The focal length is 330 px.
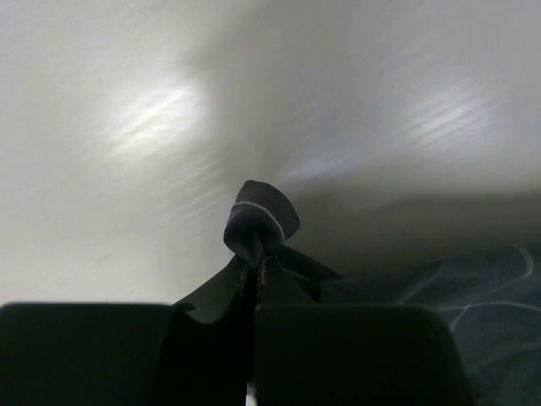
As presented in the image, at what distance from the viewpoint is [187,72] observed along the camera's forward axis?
13.0cm

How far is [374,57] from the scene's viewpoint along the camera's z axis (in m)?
0.128

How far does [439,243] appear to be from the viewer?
0.172 meters

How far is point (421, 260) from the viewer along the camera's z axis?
0.182 m

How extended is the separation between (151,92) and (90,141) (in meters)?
0.036

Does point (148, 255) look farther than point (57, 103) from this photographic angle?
Yes

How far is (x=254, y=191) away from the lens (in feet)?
0.483

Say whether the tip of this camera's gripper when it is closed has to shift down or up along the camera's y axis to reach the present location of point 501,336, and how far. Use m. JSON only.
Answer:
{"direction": "down", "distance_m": 0.061}

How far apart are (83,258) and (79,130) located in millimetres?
71

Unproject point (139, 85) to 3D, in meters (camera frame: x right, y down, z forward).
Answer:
(-0.053, -0.048, 0.132)

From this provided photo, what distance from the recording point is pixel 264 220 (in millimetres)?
135

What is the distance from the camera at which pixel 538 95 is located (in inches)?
5.31

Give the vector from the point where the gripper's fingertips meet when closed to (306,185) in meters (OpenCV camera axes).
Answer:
(0.023, -0.026, 0.005)

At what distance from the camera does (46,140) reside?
14.2 cm

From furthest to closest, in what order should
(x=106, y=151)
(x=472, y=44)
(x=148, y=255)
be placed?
1. (x=148, y=255)
2. (x=106, y=151)
3. (x=472, y=44)

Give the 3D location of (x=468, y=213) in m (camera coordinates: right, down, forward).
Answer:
(0.098, 0.004, 0.163)

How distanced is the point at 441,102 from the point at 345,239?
7.6cm

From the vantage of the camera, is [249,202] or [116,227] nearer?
[249,202]

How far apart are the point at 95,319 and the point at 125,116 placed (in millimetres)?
124

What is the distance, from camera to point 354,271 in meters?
0.182

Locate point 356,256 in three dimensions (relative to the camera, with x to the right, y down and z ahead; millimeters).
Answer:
(46, 27, 176)

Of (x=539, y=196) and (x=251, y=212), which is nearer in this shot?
(x=251, y=212)

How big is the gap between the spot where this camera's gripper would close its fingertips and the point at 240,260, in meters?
0.034

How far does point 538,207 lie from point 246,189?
0.144m

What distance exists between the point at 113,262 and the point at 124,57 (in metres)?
0.104

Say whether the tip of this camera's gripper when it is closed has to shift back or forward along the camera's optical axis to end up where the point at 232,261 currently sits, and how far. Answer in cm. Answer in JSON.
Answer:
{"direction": "back", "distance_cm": 3.4}

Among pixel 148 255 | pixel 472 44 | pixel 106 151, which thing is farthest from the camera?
pixel 148 255
